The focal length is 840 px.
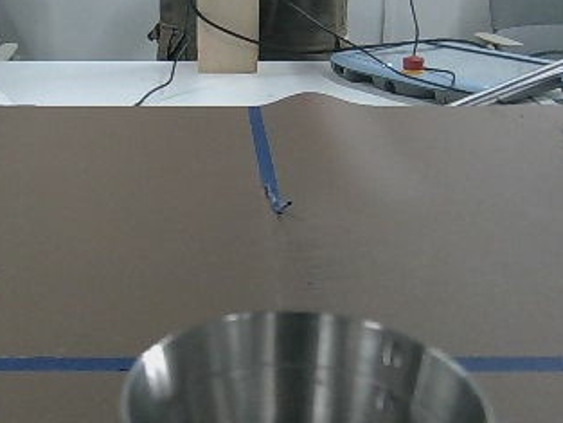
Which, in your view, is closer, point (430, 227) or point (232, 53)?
point (430, 227)

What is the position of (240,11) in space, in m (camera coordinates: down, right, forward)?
(-0.303, -0.063, 1.263)

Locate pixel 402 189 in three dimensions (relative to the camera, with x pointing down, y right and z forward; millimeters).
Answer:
(-13, 74, 526)

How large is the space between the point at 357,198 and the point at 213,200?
0.285 ft

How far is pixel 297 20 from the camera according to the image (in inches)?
65.07

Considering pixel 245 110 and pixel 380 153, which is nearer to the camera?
pixel 380 153

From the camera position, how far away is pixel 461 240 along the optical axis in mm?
458

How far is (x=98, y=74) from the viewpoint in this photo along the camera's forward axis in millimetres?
1273

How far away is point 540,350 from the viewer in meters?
0.355

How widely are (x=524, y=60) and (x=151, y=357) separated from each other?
3.926ft

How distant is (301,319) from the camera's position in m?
0.148

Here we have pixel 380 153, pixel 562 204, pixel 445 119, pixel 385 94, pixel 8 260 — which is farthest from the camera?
pixel 385 94

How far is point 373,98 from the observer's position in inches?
46.23

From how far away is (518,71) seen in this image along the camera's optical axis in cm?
119.3

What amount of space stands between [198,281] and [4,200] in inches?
6.26

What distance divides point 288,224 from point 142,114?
0.821 ft

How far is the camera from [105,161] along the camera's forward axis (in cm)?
56.2

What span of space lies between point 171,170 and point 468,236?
199 millimetres

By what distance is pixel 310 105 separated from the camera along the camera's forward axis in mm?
686

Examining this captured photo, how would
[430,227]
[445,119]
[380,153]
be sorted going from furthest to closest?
[445,119], [380,153], [430,227]

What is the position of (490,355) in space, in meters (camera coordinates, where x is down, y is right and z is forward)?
(0.058, 0.084, 0.350)

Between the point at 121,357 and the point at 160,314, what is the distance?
0.126 feet

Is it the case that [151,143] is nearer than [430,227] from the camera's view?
No
